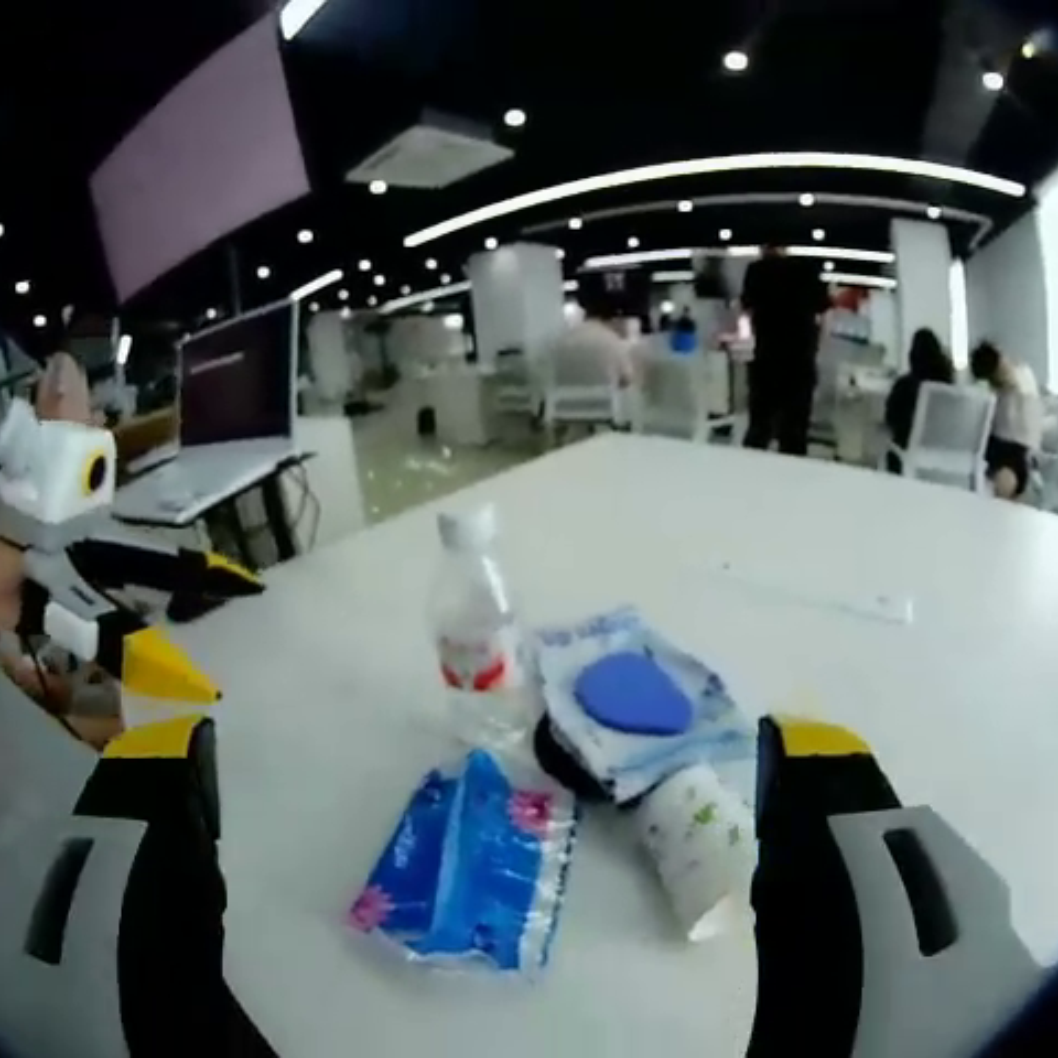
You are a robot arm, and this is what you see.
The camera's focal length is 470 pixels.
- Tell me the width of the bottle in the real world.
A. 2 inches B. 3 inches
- A
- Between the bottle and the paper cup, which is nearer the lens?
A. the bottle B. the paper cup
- B
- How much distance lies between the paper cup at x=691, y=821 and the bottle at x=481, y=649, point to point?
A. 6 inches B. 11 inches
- A
